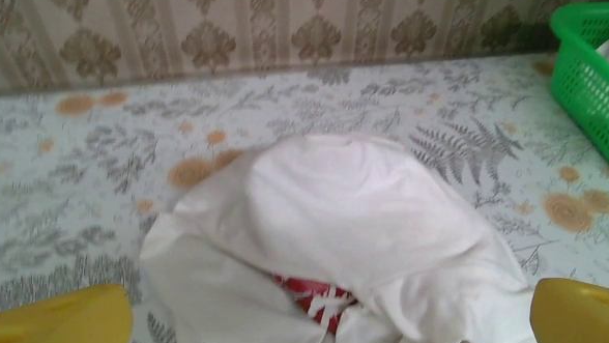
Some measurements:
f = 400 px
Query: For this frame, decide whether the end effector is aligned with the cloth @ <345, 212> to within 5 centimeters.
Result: No
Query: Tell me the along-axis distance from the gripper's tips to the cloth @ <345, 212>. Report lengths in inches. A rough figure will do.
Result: 7 inches forward.
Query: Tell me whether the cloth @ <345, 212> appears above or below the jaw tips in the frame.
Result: In the frame, the cloth @ <345, 212> is above the jaw tips.
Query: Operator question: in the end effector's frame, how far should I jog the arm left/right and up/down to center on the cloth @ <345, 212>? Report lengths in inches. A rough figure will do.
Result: 1 inch right; 4 inches down.
